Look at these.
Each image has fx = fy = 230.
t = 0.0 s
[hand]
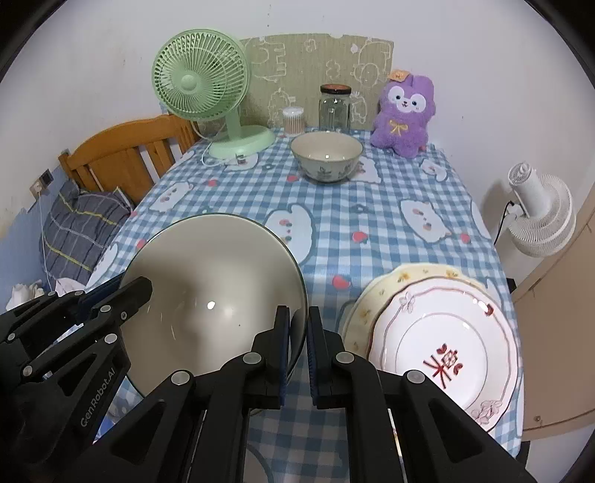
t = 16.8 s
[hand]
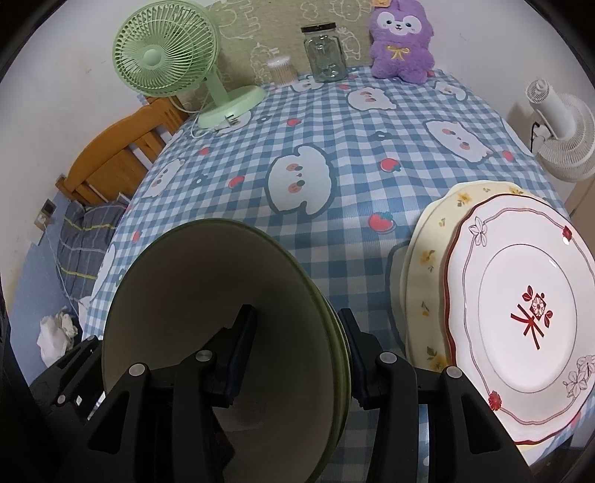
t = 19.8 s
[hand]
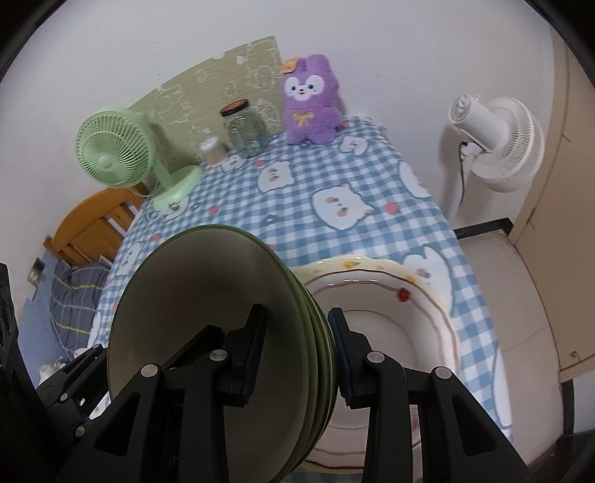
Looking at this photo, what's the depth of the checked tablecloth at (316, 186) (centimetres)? 38.5 cm.
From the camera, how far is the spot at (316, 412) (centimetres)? 6.8 cm.
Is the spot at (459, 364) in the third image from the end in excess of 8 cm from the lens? Yes.
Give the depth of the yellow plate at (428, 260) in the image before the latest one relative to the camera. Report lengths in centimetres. 12.4 cm.
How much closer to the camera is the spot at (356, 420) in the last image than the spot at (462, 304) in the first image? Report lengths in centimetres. 3.7 cm.
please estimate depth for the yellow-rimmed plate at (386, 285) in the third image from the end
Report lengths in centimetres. 22.2 cm.
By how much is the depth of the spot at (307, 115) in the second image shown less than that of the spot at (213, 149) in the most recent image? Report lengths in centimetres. 19.9 cm.
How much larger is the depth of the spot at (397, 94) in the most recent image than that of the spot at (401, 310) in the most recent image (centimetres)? 28.0 cm.
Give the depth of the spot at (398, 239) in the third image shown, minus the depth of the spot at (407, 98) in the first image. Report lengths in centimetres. -10.2 cm.
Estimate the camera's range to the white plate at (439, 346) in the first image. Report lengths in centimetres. 18.8 cm.
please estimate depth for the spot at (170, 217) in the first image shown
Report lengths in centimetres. 37.1 cm.
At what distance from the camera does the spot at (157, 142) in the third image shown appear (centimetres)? 53.1 cm.
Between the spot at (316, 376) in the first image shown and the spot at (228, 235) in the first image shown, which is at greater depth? The spot at (228, 235) in the first image shown.
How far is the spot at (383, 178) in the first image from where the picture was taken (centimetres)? 40.6 cm.
